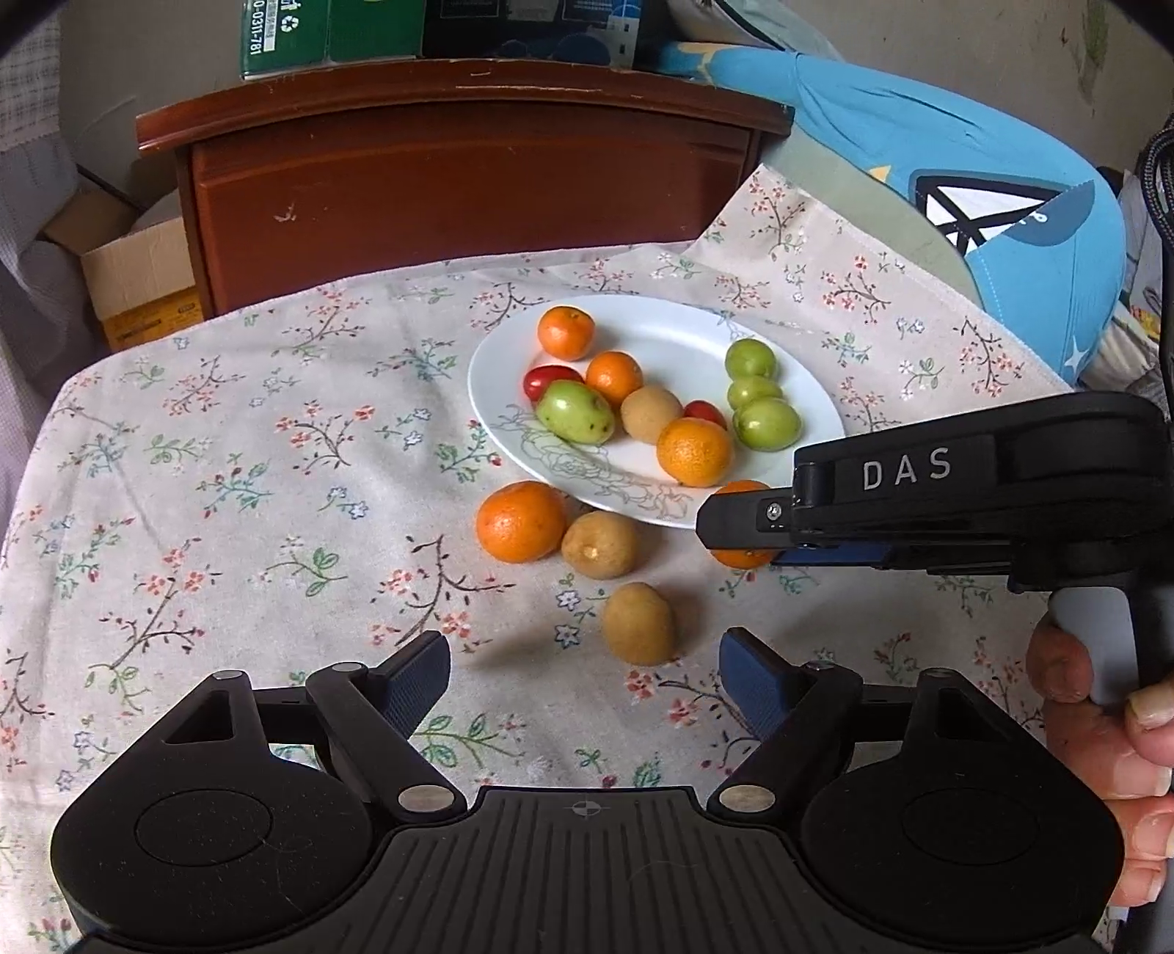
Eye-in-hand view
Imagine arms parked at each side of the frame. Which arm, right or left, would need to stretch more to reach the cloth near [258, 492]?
right
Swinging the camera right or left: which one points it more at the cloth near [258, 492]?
left
